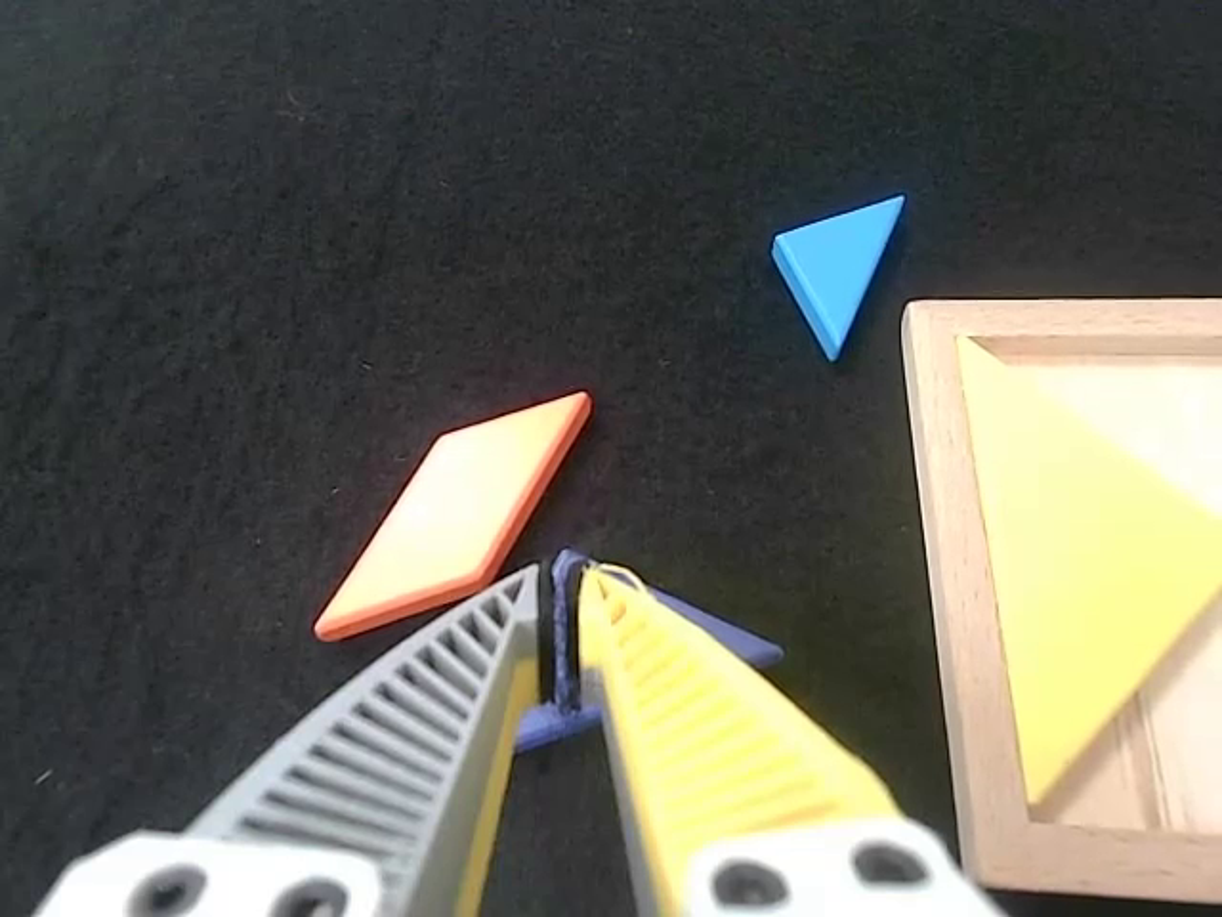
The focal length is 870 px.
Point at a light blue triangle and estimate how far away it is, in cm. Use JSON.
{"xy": [837, 266], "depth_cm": 20.4}
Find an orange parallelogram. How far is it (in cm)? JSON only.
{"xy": [459, 507], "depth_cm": 18.6}
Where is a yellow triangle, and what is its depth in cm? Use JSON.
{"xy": [1070, 575], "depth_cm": 16.8}
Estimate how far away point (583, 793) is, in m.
0.164
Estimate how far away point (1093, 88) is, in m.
0.226
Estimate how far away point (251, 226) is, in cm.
23.5
